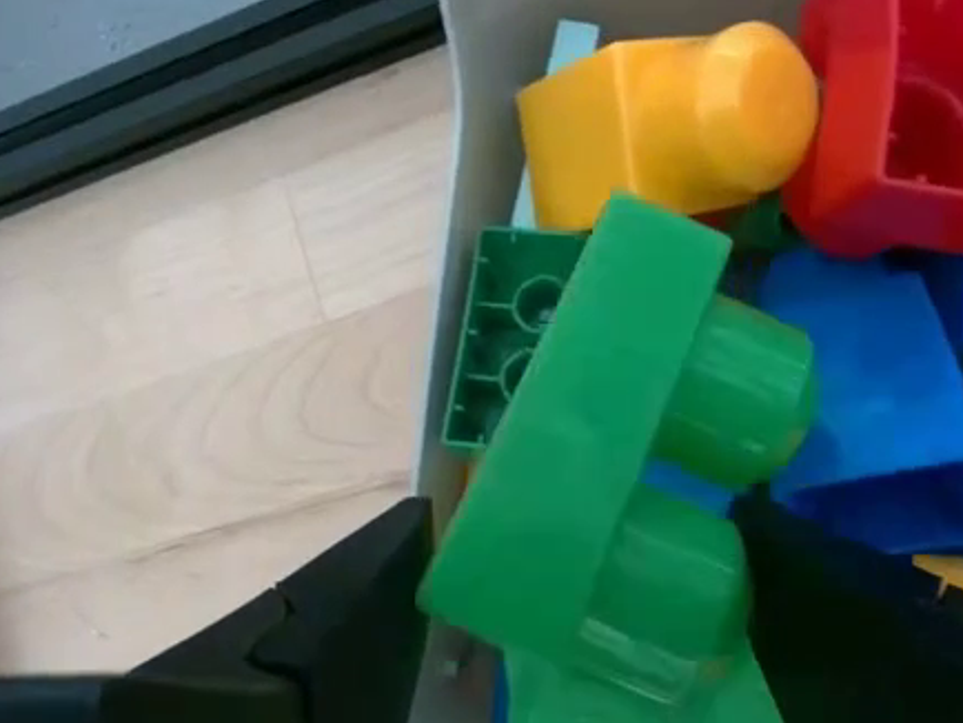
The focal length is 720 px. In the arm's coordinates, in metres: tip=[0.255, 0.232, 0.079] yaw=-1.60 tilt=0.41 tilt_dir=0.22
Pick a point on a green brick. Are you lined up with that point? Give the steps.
Green brick: pixel (615, 497)
Spot straight below the gripper: (575, 518)
Error right in the image: about 0.006 m
Error up in the image: about 0.006 m
Image right, in the arm's axes = (cos(yaw), sin(yaw)) = (cos(-1.60), sin(-1.60)) = (-0.029, -1.000)
Image up, in the arm's axes = (-sin(yaw), cos(yaw)) = (1.000, -0.029)
Move = error right * image right + error up * image up = 0.006 * (-0.029, -1.000) + 0.006 * (1.000, -0.029) = (0.006, -0.006) m
Target = tip + move = (0.255, 0.232) + (0.006, -0.006) = (0.261, 0.226) m
Distance to move = sqrt(0.006^2 + (-0.006)^2) = 0.008 m
Lined up (within 0.02 m)? 0.008 < 0.02, so yes
